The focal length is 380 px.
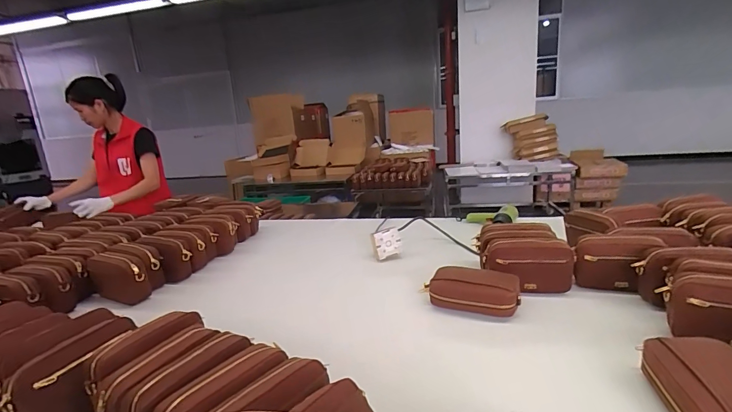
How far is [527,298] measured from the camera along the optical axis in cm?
88.2

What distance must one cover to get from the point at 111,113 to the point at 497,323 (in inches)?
70.55

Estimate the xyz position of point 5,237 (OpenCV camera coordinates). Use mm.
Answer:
(-1181, 102, 1250)

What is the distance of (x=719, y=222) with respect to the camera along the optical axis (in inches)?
37.25

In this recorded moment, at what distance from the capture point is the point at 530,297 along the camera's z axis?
0.885 m

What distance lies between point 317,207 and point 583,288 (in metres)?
2.014

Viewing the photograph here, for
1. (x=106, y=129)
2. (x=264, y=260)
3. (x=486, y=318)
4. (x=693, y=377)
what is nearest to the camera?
(x=693, y=377)

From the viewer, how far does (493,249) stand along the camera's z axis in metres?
0.918

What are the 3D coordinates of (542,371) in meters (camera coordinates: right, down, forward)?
(0.301, 0.282, 0.650)

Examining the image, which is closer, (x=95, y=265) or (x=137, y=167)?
(x=95, y=265)

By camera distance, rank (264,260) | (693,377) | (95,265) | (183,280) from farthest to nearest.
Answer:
(264,260) > (183,280) > (95,265) > (693,377)

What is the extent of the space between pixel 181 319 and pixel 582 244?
872mm

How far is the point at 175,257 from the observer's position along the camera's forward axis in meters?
1.088

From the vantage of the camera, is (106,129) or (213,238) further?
(106,129)

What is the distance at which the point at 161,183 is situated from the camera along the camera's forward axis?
5.699 ft

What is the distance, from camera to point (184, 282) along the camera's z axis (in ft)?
3.809

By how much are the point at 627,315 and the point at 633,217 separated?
41.4cm

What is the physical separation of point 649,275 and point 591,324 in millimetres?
194

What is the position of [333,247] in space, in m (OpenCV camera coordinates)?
(-0.111, 0.144, 1.315)

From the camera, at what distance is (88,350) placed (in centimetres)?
63.2

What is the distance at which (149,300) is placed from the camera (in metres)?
1.026

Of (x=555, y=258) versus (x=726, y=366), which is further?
(x=555, y=258)

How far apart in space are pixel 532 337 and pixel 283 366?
47.6 centimetres
